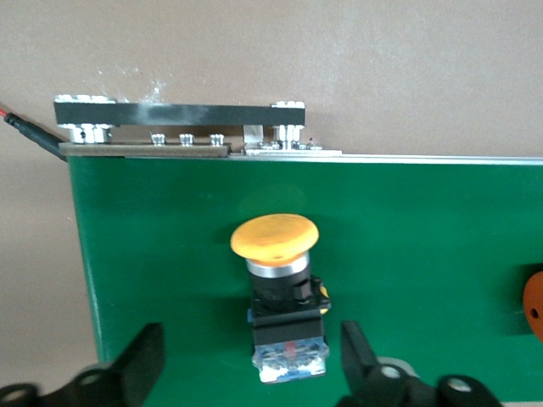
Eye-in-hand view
1. In the gripper's frame, what is the left/right and up/down move toward the yellow-capped button located at 272,241? Round it.
Move 1 centimeter to the right and 5 centimeters up to align with the yellow-capped button located at 272,241.
